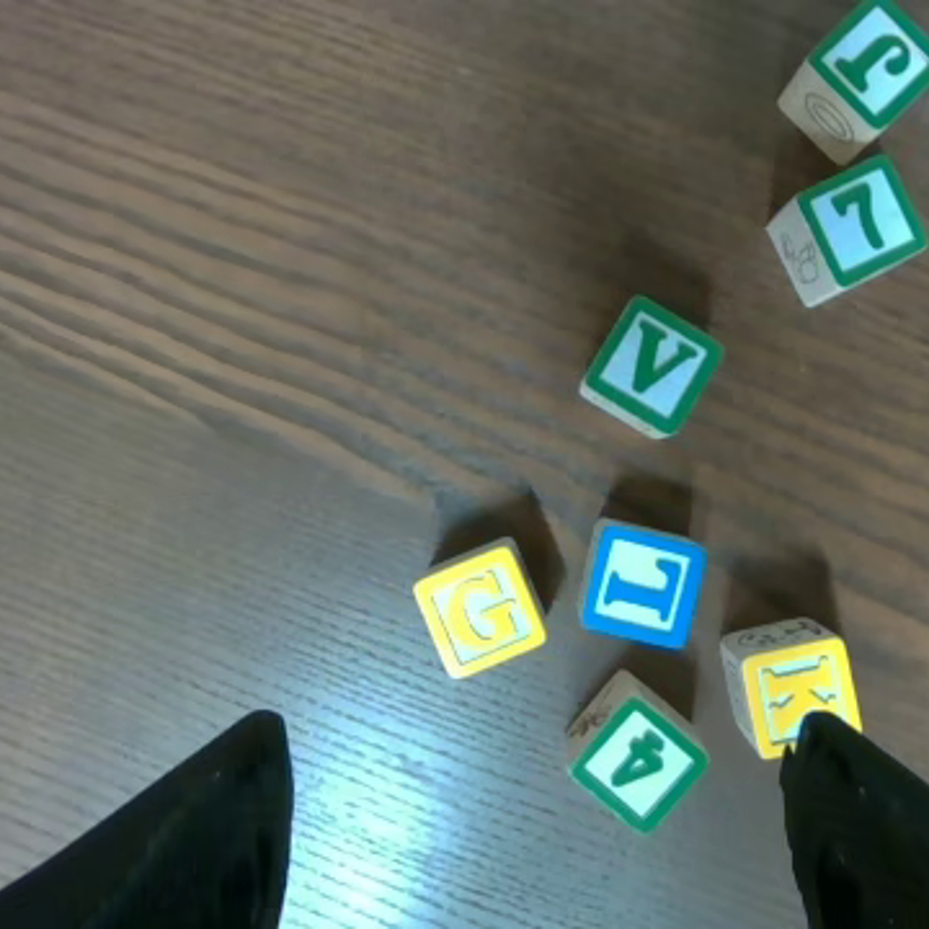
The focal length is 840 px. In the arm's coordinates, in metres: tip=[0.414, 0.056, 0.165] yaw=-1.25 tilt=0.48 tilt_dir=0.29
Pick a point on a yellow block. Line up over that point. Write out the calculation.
Yellow block: pixel (478, 602)
Spot straight below the gripper: (520, 598)
Error right in the picture: about -0.012 m
Error up in the picture: about -0.001 m
Picture right, in the arm's axes = (cos(yaw), sin(yaw)) = (cos(-1.25), sin(-1.25)) = (0.315, -0.949)
Picture up, in the arm's axes = (-sin(yaw), cos(yaw)) = (0.949, 0.315)
Move = error right * picture right + error up * picture up = -0.012 * (0.315, -0.949) + (-0.001) * (0.949, 0.315) = (-0.005, 0.011) m
New position = tip + move = (0.414, 0.056) + (-0.005, 0.011) = (0.409, 0.067) m
Length of the move = sqrt((-0.005)^2 + 0.011^2) = 0.012 m
Lined up to begin with (within 0.02 m)? 0.012 < 0.02, so yes
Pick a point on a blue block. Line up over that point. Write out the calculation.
Blue block: pixel (643, 581)
Spot straight below the gripper: (520, 598)
Error right in the picture: about 0.034 m
Error up in the picture: about 0.005 m
Picture right, in the arm's axes = (cos(yaw), sin(yaw)) = (cos(-1.25), sin(-1.25)) = (0.315, -0.949)
Picture up, in the arm's axes = (-sin(yaw), cos(yaw)) = (0.949, 0.315)
Move = error right * picture right + error up * picture up = 0.034 * (0.315, -0.949) + 0.005 * (0.949, 0.315) = (0.015, -0.031) m
New position = tip + move = (0.414, 0.056) + (0.015, -0.031) = (0.429, 0.025) m
Length of the move = sqrt(0.015^2 + (-0.031)^2) = 0.034 m
Lined up to begin with (within 0.02 m)? 0.034 >= 0.02, so no
